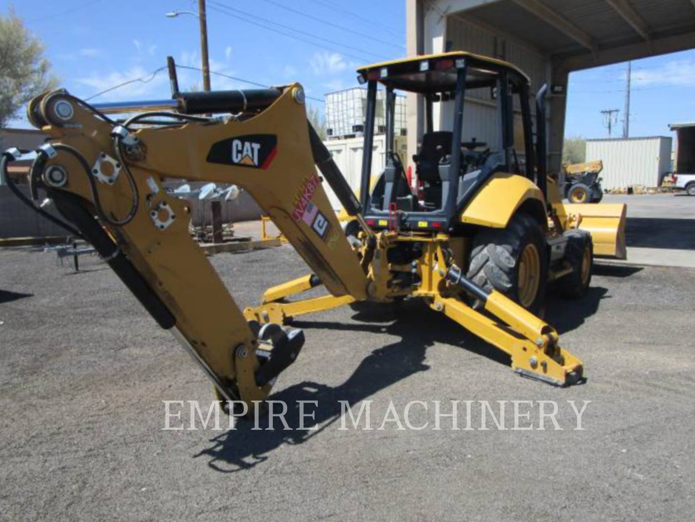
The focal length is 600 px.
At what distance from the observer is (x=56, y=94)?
2989 millimetres

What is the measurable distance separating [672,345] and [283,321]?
387 centimetres

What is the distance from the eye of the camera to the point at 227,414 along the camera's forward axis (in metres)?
4.16

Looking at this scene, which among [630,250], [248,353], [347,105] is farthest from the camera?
[347,105]

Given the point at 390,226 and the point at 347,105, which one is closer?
the point at 390,226

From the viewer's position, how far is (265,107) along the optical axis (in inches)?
159

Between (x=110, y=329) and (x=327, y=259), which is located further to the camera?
(x=110, y=329)

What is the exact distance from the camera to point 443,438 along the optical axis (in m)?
3.81

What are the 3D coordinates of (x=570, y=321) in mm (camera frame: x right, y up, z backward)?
(2474, -676, -6588)

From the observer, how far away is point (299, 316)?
23.0ft

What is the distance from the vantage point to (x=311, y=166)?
4.33m

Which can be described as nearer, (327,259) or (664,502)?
(664,502)

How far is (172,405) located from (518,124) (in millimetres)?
4613

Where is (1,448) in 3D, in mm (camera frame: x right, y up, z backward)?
(-2192, -1186, -3848)

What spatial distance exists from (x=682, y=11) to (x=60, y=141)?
14.3 m

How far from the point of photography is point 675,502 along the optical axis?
3.00 meters

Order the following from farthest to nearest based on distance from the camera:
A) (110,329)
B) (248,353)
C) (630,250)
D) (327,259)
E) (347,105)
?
(347,105) > (630,250) > (110,329) > (327,259) > (248,353)

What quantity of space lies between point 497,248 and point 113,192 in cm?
358

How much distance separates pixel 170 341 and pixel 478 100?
4384 millimetres

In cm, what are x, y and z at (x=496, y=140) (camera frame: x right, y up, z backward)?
(155, 125, -621)

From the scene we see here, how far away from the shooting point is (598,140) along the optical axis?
44.2 meters

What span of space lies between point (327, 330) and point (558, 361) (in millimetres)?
2523

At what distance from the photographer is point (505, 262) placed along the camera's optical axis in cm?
551
